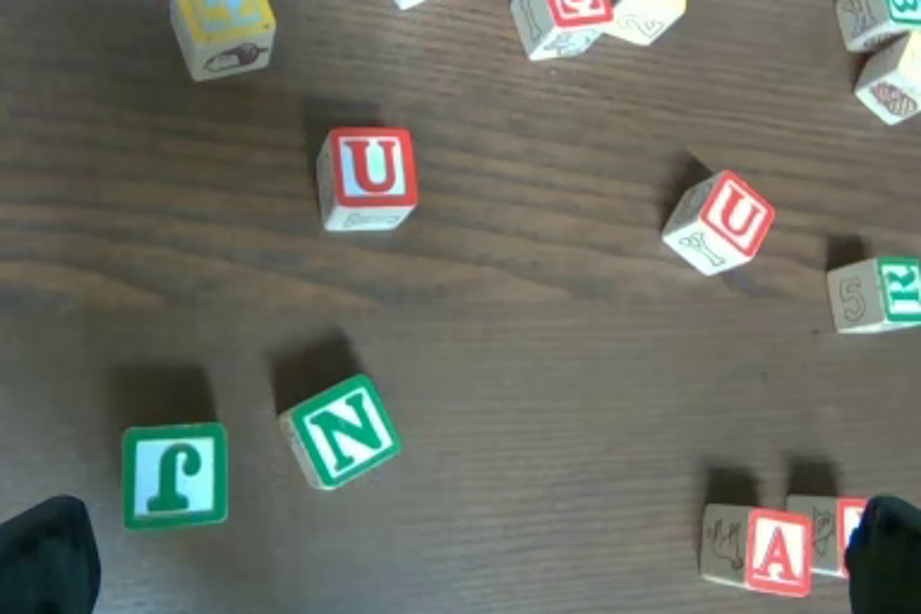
Increasing the gripper's distance from the red-edged block at pixel x=778, y=567 requires a lateral move to the left.
To reach the cube at pixel x=368, y=166, the red-edged block at pixel x=778, y=567 would have to move horizontally in the image, toward the left.
Best lateral move for the gripper to clear the green block at pixel x=341, y=430: right.
